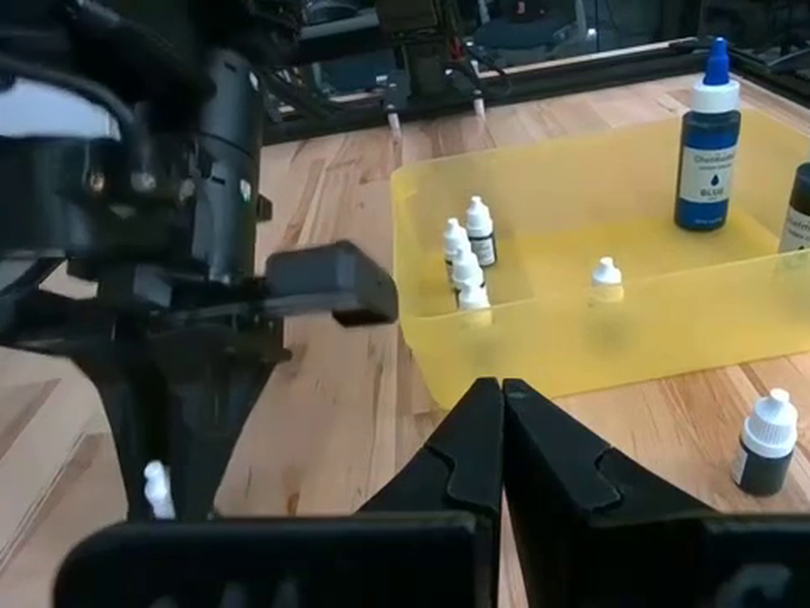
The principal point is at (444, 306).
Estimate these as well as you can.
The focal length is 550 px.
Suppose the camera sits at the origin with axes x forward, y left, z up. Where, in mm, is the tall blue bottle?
[348, -169, 99]

